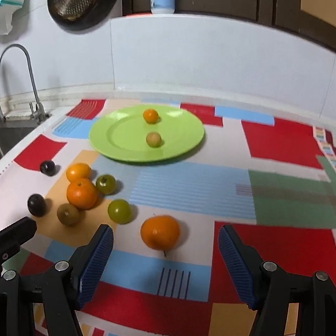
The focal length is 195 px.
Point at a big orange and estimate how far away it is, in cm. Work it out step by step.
Pixel: (159, 231)
Endpoints: (141, 225), (179, 239)
Apparent size = √((179 - 141)² + (239 - 225)²) = 40 px
True size ≈ 3.9 cm
Distance = focal length · true size / apparent size = 195 · 3.9 / 40 = 19.0 cm
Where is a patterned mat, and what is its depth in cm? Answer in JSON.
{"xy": [283, 143], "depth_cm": 36.2}
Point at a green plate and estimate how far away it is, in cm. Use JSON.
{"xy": [112, 134], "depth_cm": 36.4}
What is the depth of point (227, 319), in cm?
13.5
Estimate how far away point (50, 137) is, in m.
0.36
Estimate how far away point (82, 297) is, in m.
0.06
